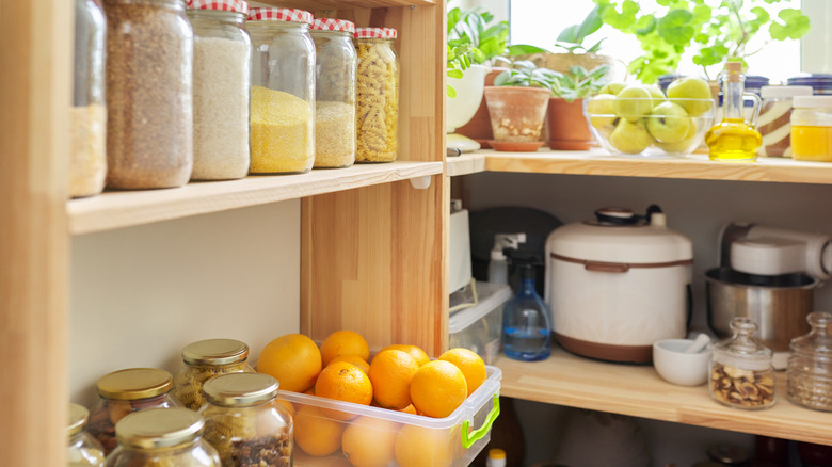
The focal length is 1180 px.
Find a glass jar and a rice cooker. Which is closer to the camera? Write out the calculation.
Glass jar: at (282, 91), depth ~ 164.2 cm
Rice cooker: at (618, 284), depth ~ 240.0 cm
Depths: 164.2 < 240.0
Closer to the camera: glass jar
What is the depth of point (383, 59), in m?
1.878
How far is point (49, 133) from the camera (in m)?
1.271
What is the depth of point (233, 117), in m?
1.538
